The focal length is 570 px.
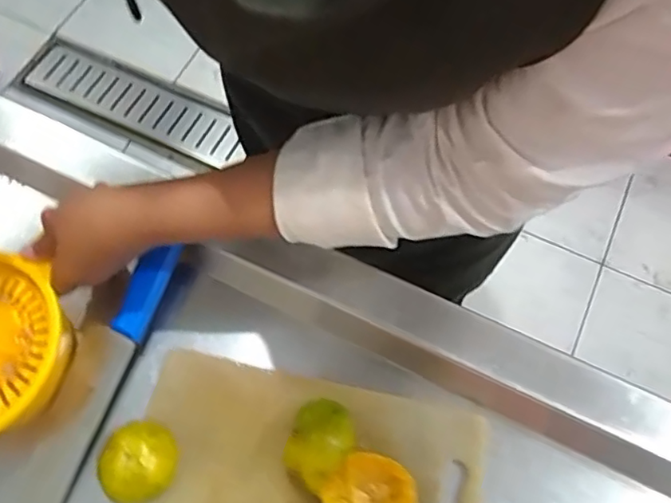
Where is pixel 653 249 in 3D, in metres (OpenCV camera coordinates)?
(0.830, -0.004, 1.492)

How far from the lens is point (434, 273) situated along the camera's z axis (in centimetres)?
71.0

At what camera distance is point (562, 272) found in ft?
4.89

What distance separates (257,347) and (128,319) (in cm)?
9.9

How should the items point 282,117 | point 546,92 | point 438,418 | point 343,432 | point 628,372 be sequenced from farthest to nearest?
point 628,372, point 282,117, point 438,418, point 343,432, point 546,92

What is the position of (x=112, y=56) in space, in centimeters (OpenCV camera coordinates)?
(-65.8, -57.8, 168.8)

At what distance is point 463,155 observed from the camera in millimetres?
305

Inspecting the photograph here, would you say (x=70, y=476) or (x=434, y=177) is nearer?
(x=434, y=177)

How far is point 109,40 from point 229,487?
1.64 metres

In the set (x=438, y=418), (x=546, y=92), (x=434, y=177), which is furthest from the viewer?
(x=438, y=418)

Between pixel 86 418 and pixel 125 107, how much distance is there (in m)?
1.41

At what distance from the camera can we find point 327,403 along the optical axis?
39.6 cm

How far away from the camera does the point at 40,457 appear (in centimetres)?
41.3

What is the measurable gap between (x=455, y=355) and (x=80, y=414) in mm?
282

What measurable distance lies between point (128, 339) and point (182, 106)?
53.16 inches

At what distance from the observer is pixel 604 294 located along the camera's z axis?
142.1 centimetres

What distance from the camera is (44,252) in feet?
1.34

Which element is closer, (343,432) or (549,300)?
(343,432)

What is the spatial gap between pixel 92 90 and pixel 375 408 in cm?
151.9

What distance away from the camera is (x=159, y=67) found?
171.3cm

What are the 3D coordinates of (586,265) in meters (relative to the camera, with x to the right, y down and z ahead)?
(0.648, 0.037, 1.479)

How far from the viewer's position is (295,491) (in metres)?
0.40

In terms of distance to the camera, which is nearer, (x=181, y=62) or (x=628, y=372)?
(x=628, y=372)
